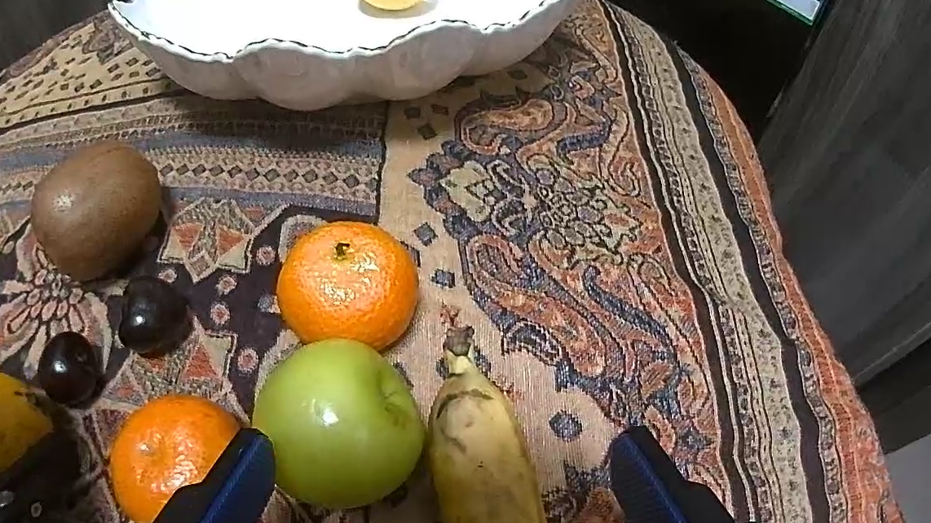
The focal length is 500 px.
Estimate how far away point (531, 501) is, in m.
0.129
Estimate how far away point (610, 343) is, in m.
0.180
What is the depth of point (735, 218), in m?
0.218
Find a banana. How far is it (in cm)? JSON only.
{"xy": [486, 486], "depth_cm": 13.1}
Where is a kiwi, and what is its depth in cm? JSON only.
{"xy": [97, 203], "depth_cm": 16.2}
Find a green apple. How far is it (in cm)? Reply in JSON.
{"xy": [341, 419], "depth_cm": 12.3}
